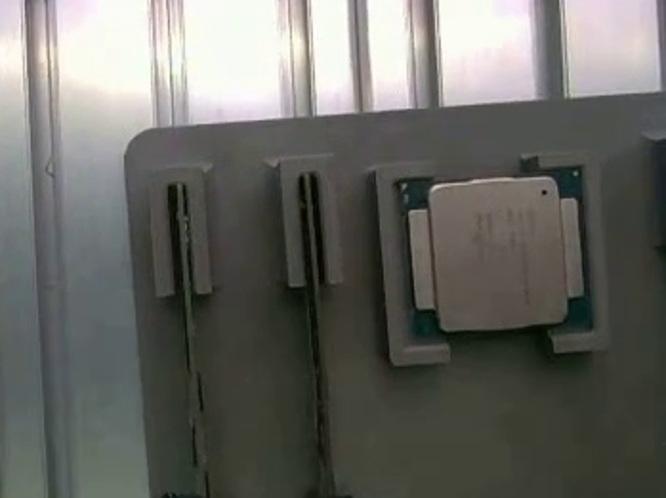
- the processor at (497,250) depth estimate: 222mm
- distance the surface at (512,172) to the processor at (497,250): 29mm
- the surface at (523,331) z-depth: 237mm
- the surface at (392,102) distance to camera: 240mm
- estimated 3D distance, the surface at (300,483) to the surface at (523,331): 81mm
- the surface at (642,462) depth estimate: 243mm
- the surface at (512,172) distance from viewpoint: 237mm
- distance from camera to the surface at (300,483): 226mm
